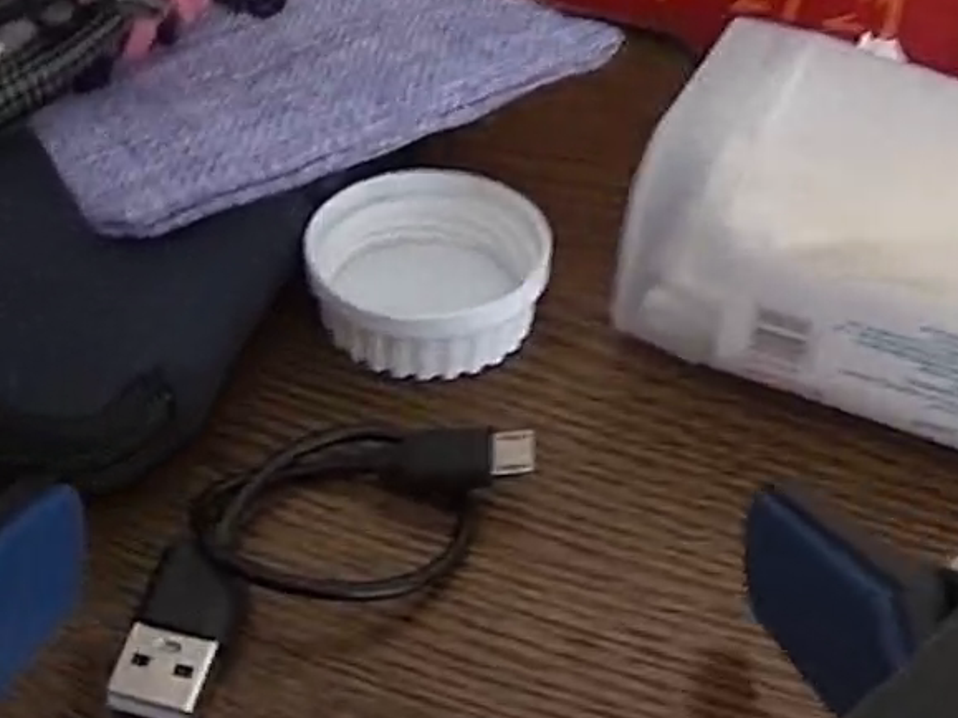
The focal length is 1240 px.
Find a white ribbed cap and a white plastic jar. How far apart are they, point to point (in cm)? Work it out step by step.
White ribbed cap: at (426, 270), depth ≈ 20.8 cm
White plastic jar: at (887, 244), depth ≈ 17.7 cm
Offset in the image plane ≈ 7.0 cm
Depth offset = 20.8 - 17.7 = 3.1 cm
Total distance = √(offset in the image plane² + depth offset²) = √(7.0² + 3.1²) = 7.7 cm
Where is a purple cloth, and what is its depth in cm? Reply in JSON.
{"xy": [318, 76], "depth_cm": 20.7}
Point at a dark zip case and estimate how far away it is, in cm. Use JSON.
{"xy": [22, 333], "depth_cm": 17.6}
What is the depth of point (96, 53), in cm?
21.2
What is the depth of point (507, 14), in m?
0.224
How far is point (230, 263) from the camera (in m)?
0.193
